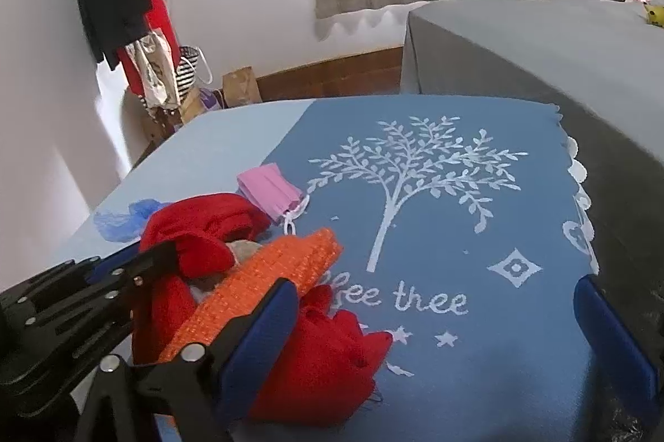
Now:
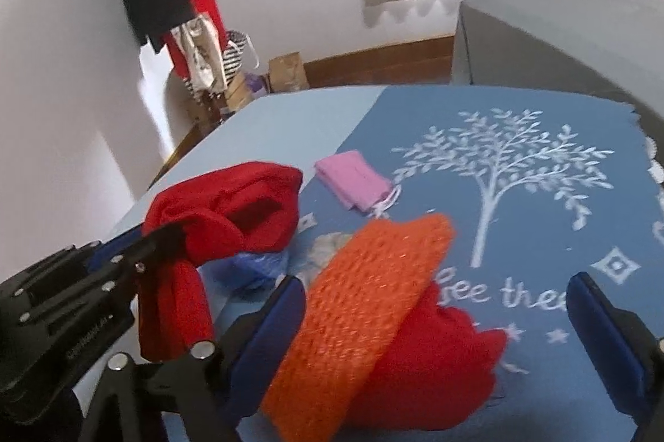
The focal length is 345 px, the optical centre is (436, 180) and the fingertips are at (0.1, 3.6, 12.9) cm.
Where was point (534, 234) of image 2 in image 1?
[432, 238]
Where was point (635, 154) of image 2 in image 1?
[554, 154]
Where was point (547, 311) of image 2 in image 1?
[437, 315]
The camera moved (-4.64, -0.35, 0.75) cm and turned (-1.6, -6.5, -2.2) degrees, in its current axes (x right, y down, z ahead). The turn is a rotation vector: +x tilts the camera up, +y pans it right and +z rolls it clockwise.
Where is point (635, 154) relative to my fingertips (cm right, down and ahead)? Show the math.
Match in image 1: (554, 154)
Lens distortion: too large to triangulate
Depth ≈ 30.0 cm
Right of the camera ≈ 19.7 cm
Down from the camera ≈ -2.6 cm
Offset = (right, down, depth) - fingertips = (19.7, -2.6, 30.0) - (0.1, 3.6, 12.9) = (19.6, -6.2, 17.1) cm
If I closed now, would that point be between the fingertips? no
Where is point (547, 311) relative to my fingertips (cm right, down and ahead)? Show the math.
Match in image 1: (437, 315)
Lens distortion: too large to triangulate
Depth ≈ 18.5 cm
Right of the camera ≈ 6.5 cm
Down from the camera ≈ 7.7 cm
Offset = (right, down, depth) - fingertips = (6.5, 7.7, 18.5) - (0.1, 3.6, 12.9) = (6.4, 4.1, 5.6) cm
If I closed now, would that point be between the fingertips? no
